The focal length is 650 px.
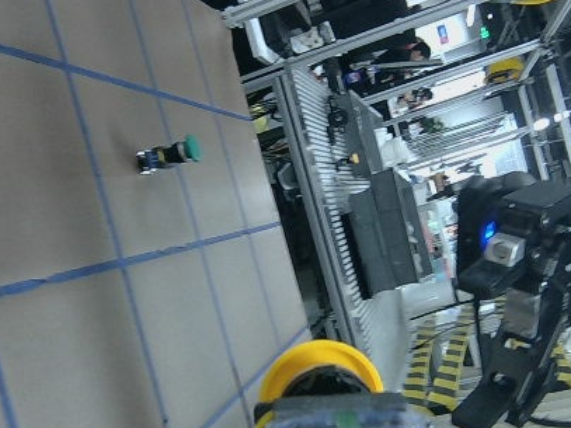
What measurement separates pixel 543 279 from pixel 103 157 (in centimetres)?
58.0

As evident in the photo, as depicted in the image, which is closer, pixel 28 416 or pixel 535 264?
pixel 535 264

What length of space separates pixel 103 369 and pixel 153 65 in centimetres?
52.4

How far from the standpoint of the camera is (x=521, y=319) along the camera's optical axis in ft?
1.232

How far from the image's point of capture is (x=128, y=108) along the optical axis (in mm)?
903

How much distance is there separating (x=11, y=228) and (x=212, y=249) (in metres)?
0.468

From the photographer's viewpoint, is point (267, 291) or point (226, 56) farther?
point (226, 56)

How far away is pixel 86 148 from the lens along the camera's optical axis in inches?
30.32

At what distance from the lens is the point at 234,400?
97.5 cm

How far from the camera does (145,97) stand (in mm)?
964

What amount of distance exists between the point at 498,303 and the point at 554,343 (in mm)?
43

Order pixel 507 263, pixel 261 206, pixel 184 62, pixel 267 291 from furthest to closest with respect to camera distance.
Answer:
pixel 261 206 > pixel 267 291 > pixel 184 62 > pixel 507 263

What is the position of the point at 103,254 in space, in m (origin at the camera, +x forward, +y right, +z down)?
(0.739, -0.207, 0.046)

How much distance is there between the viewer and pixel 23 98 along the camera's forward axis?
0.678 meters

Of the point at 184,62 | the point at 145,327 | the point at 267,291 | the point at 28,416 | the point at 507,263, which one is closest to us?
the point at 507,263

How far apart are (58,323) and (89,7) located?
0.446 metres

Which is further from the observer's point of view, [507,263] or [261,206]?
[261,206]

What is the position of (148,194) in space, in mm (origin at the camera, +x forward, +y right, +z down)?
(887, -186, -26)

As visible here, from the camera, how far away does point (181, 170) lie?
3.327ft

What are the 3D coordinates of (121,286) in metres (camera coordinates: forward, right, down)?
(0.757, -0.191, 0.085)

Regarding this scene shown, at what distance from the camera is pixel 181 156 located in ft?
2.859

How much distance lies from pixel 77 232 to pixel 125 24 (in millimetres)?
394

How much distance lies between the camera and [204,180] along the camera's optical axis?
3.593 ft
